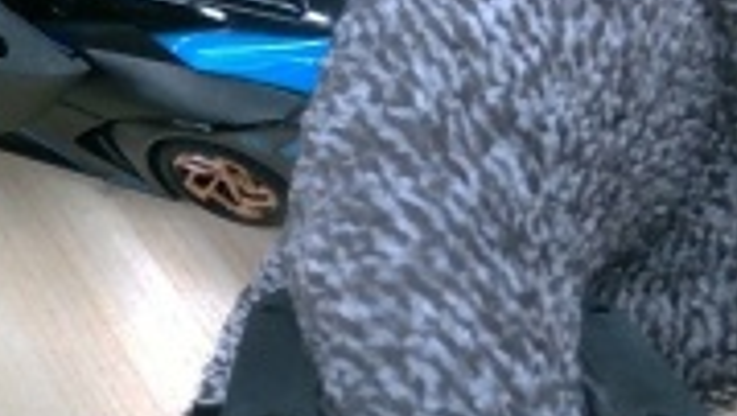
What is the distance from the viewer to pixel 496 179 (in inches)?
3.14

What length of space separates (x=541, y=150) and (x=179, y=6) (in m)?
0.07

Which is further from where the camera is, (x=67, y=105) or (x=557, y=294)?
(x=67, y=105)

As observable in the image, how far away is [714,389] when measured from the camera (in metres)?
0.10

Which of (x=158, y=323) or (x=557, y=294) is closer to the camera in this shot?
(x=557, y=294)

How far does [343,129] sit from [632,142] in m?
0.03

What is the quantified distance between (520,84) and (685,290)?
32 millimetres

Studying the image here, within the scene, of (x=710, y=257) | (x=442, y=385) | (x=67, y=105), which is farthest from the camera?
(x=67, y=105)

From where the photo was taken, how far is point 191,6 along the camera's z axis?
13.1 centimetres

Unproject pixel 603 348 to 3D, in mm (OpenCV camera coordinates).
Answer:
(22, 13, 83)

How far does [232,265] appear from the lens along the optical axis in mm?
140

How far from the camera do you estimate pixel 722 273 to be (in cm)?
9.4

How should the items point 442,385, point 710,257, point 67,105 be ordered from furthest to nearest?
point 67,105, point 710,257, point 442,385

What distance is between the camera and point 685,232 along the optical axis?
0.10 m

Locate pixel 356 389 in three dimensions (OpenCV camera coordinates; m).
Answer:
(-0.001, 0.015, 0.073)

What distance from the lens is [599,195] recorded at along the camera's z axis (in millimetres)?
87

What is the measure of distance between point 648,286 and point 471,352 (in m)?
0.03

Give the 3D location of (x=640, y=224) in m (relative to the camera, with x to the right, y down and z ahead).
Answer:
(0.028, 0.002, 0.094)

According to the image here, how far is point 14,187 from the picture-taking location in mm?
150

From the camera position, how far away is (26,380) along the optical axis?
0.431 ft

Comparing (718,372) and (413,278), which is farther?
(718,372)
